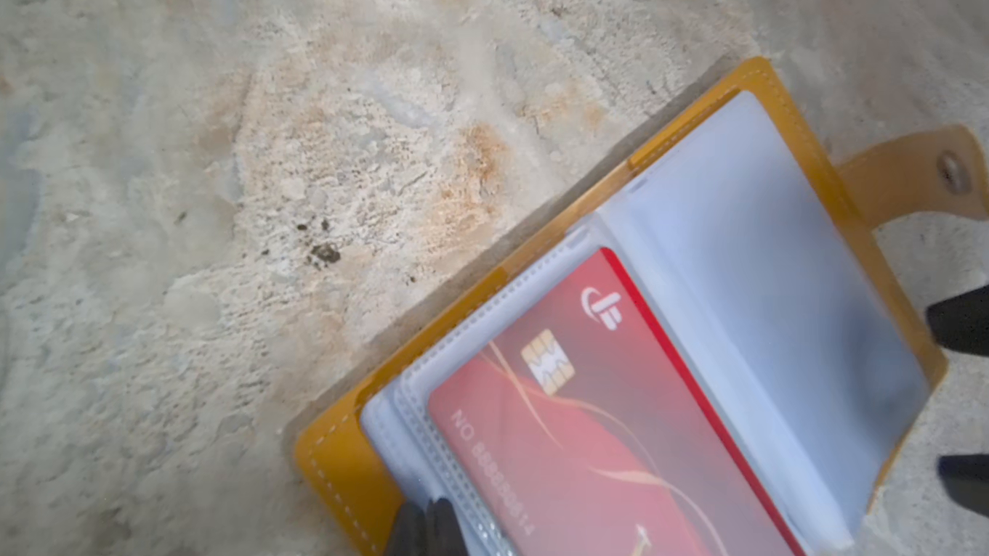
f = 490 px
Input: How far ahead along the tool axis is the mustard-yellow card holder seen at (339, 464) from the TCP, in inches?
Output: Roughly 0.3 in
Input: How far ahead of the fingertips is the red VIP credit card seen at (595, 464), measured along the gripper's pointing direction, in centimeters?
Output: Roughly 1.0 cm
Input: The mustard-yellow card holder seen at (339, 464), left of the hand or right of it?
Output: Left
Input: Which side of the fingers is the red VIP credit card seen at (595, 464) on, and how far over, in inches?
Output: Right by 1.5 in
